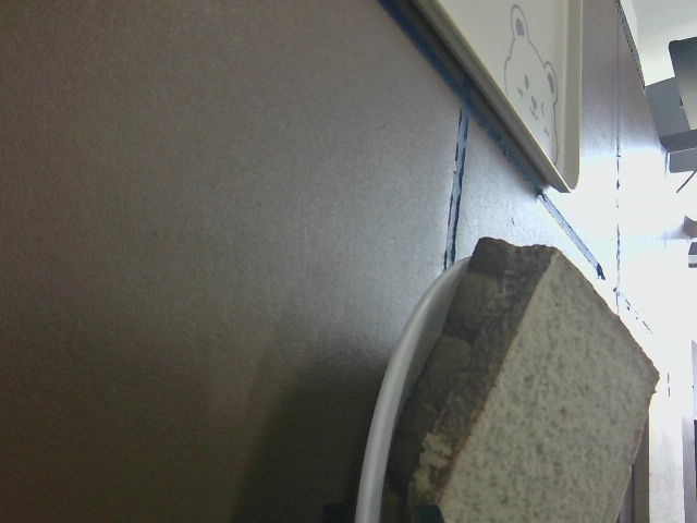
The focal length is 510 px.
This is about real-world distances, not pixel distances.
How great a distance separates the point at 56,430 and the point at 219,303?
0.050 m

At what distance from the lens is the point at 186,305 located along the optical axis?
0.136 m

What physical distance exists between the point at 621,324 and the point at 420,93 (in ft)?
0.442

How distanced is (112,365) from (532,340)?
12.6cm

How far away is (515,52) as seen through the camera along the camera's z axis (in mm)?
343

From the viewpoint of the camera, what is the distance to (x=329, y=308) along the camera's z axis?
0.181 m

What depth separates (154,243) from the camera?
130 mm

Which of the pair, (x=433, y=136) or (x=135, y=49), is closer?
(x=135, y=49)

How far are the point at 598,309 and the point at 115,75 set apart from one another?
0.174 meters

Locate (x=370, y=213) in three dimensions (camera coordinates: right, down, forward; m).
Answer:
(0.009, -0.021, 0.204)

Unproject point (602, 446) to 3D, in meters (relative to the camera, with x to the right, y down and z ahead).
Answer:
(0.099, 0.071, 0.196)

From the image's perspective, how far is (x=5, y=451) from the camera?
0.102 meters

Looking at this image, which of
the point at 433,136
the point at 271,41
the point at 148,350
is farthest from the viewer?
the point at 433,136

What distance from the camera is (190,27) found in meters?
0.142

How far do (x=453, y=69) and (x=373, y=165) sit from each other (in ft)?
0.329

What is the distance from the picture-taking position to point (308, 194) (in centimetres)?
17.6

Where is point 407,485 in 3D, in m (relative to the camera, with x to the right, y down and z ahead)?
(0.018, 0.067, 0.154)

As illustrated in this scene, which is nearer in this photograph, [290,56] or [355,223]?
[290,56]

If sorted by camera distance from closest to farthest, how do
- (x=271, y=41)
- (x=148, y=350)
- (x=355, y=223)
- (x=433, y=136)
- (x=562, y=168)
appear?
(x=148, y=350), (x=271, y=41), (x=355, y=223), (x=433, y=136), (x=562, y=168)

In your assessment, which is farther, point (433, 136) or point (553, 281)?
point (433, 136)

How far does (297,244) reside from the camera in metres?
0.171

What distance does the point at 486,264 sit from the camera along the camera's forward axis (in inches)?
7.19

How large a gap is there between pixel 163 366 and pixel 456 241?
172 millimetres
